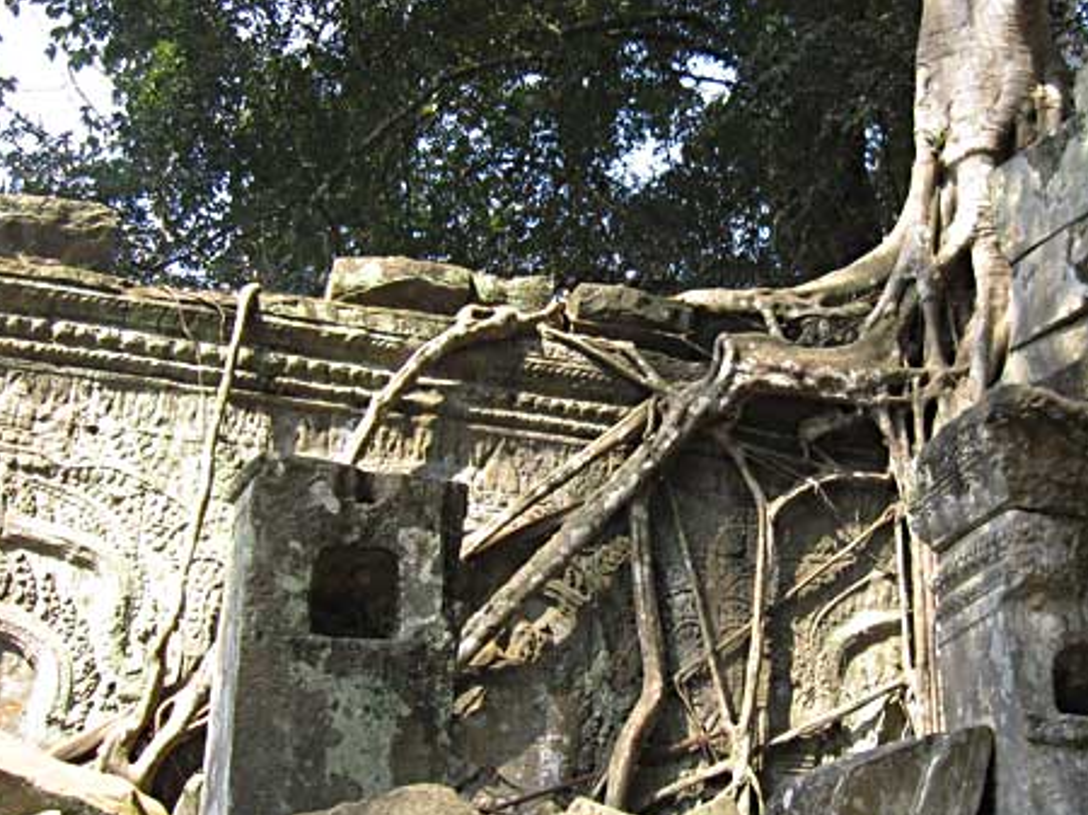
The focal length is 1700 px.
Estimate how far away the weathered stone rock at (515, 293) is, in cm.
810.9
